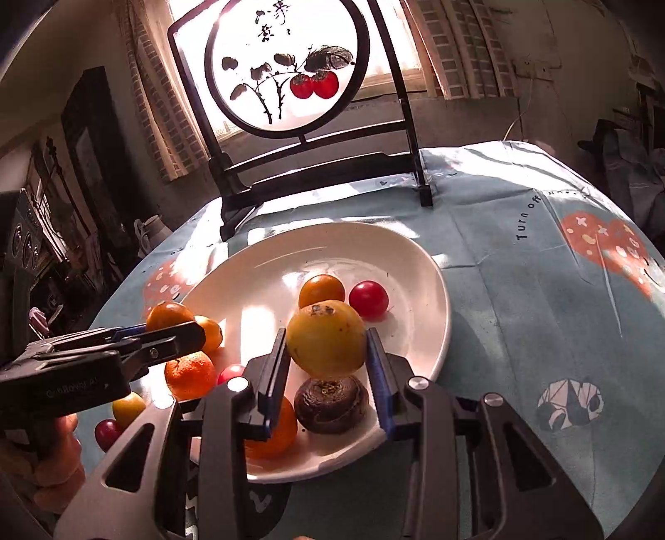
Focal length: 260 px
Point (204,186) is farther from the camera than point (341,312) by 1056 mm.
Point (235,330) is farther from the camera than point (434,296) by 65 mm.
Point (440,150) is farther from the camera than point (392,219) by 137 mm.
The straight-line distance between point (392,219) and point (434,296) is 176 mm.
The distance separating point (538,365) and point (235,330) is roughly 252 mm.
